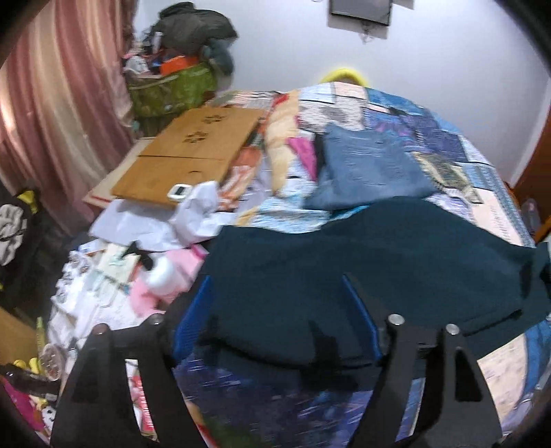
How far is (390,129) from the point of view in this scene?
60.5 centimetres

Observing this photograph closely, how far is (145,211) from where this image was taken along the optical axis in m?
0.510

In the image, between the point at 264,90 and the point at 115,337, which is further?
the point at 264,90

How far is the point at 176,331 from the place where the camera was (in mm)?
66

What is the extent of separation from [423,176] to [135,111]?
5.940 feet

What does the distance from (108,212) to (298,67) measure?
4.877 feet

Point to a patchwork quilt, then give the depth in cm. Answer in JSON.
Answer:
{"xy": [430, 137], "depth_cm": 56.4}

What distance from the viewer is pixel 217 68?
1246mm

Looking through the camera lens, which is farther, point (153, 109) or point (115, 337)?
point (153, 109)

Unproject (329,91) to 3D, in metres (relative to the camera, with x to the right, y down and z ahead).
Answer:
(0.199, -0.492, 0.675)

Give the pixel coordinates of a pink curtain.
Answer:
(52,120)

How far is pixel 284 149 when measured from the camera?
505mm

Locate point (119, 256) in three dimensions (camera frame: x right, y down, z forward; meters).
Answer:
(-0.412, 0.092, 0.440)

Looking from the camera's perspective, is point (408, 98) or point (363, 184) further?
point (408, 98)

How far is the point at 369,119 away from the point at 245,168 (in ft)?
1.528

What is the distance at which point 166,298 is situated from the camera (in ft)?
1.115

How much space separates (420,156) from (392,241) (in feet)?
1.220

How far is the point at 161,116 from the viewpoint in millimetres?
1271

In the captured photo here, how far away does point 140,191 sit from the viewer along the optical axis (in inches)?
17.92
